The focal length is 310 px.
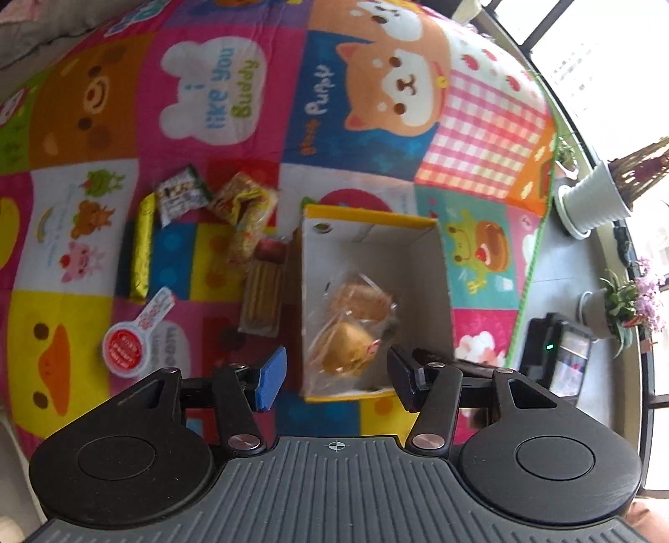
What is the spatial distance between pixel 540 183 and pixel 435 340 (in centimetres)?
40.2

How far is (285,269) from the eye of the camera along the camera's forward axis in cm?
35.4

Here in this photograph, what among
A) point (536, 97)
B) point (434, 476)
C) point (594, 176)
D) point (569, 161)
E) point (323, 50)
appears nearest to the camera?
point (434, 476)

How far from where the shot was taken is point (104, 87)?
0.258 m

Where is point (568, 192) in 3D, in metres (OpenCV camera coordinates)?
(1.265, -0.455, 1.307)

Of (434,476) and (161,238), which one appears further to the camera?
(161,238)

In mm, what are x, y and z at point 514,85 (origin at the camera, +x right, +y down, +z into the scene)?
(283, -300, 365)

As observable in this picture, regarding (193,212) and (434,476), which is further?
(193,212)

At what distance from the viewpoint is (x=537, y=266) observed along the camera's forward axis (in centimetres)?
122.4

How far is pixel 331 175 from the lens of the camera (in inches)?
16.49

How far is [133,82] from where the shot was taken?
268 mm

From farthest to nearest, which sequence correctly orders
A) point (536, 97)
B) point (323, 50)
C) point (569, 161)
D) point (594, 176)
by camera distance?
point (569, 161) → point (594, 176) → point (536, 97) → point (323, 50)

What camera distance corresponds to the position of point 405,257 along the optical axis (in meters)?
0.390

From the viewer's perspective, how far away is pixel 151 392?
0.080 m

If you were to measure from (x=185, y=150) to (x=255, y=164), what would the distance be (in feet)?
0.319

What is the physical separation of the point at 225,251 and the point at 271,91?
202 millimetres

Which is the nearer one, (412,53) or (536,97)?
(412,53)

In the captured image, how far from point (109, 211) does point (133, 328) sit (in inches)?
6.57

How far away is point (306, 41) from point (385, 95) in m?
0.123

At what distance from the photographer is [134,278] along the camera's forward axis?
296mm

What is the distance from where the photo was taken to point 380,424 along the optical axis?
13.57 inches

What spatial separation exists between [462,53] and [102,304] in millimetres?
588

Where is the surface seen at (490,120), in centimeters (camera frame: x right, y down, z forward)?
(23.3, -23.3, 38.4)
